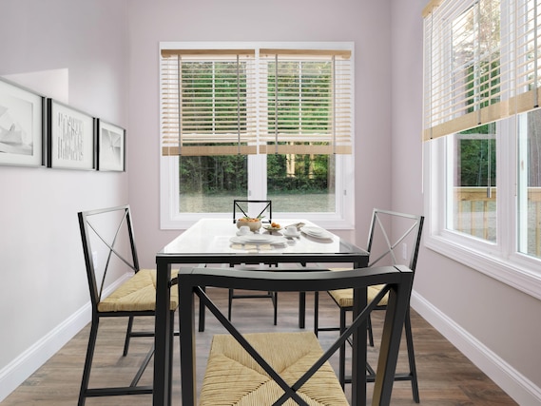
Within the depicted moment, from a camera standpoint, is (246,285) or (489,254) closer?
(246,285)

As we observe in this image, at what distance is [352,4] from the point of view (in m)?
3.62

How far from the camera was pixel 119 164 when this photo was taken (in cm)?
329

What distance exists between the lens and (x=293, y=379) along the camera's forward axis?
1122mm

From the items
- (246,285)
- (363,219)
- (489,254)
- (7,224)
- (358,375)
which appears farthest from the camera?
(363,219)

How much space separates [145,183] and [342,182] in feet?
6.19

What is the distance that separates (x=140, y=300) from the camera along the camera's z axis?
1.72m

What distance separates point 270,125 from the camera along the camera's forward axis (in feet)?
12.0

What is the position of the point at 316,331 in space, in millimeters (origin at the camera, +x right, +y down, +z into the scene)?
(278, 787, 2373)

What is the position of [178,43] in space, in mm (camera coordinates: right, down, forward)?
(-861, -1489, 3571)

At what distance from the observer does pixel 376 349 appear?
2381 millimetres

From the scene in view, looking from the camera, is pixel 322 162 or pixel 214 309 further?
pixel 322 162

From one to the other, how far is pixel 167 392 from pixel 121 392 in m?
0.21

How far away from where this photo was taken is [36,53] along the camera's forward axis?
209cm

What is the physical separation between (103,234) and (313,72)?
2.37m

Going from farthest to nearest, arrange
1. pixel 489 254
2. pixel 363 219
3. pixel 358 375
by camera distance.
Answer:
pixel 363 219, pixel 489 254, pixel 358 375

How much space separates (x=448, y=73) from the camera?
256cm

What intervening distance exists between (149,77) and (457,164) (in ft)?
8.96

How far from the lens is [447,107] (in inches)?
96.6

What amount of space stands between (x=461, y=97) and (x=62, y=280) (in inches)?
111

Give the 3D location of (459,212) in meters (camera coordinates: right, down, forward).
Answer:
(1.26, 0.06, 2.61)

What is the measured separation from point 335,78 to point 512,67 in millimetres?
1852
